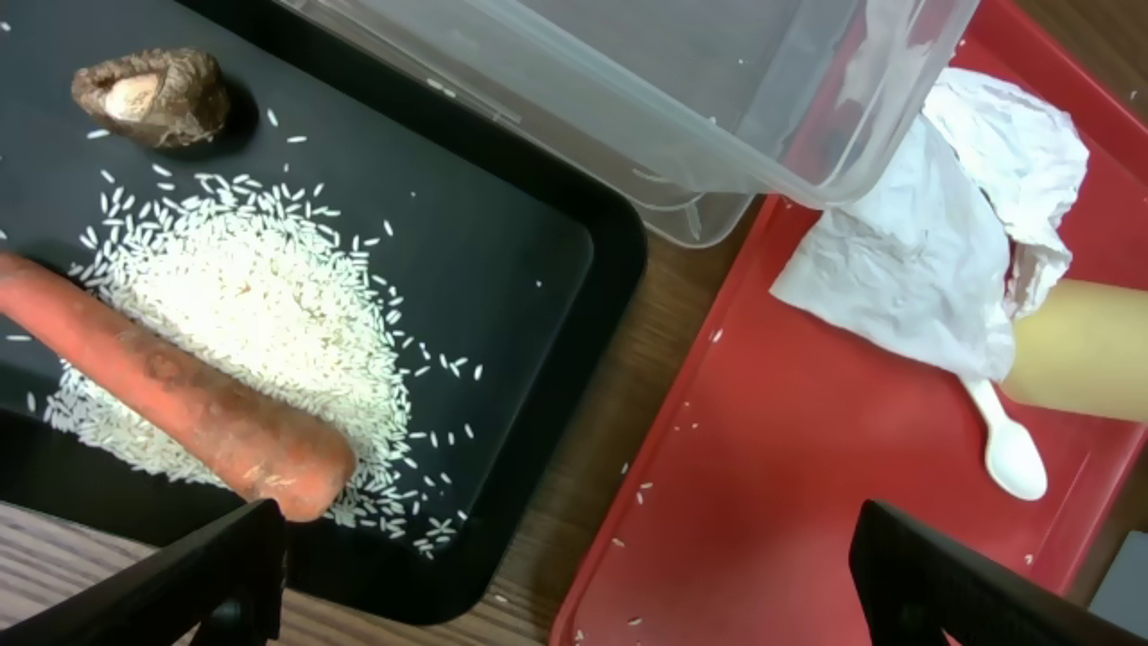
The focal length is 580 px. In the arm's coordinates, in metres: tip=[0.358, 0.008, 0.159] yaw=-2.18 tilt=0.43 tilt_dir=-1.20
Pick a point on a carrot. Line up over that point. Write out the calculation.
Carrot: at (269, 447)
Where the gripper would land: (480, 361)
Error right in the picture ≈ -0.078 m
Error up in the picture ≈ -0.023 m
Picture right, in the arm's axes = (cos(yaw), sin(yaw)) = (cos(-2.18), sin(-2.18)) = (-0.572, -0.820)
Picture up, in the arm's axes = (-sin(yaw), cos(yaw)) = (0.820, -0.572)
Move = error right × picture right + error up × picture up = -0.078 × (-0.572, -0.820) + (-0.023) × (0.820, -0.572) = (0.026, 0.077) m
New position = tip + move = (0.358, 0.008) + (0.026, 0.077) = (0.384, 0.085) m
Length of the move = √(0.026² + 0.077²) = 0.081 m
Lined up to begin with (within 0.02 m)? 0.081 ≥ 0.02, so no
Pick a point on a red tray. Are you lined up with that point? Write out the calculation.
Red tray: at (811, 424)
Where the gripper would land: (480, 361)
Error right in the picture ≈ 0.173 m
Error up in the picture ≈ -0.039 m
Picture right, in the arm's axes = (cos(yaw), sin(yaw)) = (cos(-2.18), sin(-2.18)) = (-0.572, -0.820)
Picture up, in the arm's axes = (-sin(yaw), cos(yaw)) = (0.820, -0.572)
Move = error right × picture right + error up × picture up = 0.173 × (-0.572, -0.820) + (-0.039) × (0.820, -0.572) = (-0.131, -0.120) m
New position = tip + move = (0.358, 0.008) + (-0.131, -0.120) = (0.227, -0.112) m
Length of the move = √((-0.131)² + (-0.120)²) = 0.178 m
Lined up (within 0.02 m)? 0.178 ≥ 0.02, so no
